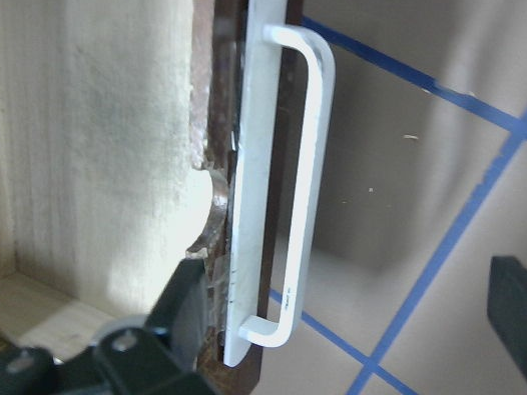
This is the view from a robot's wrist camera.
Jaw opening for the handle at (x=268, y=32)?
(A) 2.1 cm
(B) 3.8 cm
B
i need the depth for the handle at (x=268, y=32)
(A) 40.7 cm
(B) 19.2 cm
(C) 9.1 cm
B
